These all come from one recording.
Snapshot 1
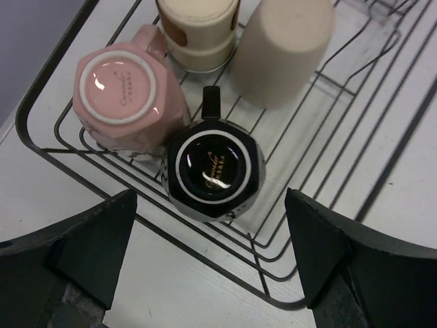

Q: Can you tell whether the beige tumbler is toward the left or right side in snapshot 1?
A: right
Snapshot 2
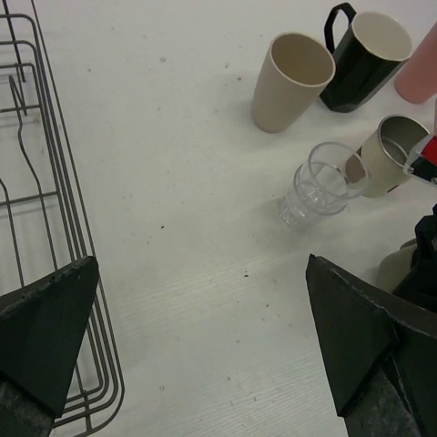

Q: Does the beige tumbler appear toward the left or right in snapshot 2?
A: right
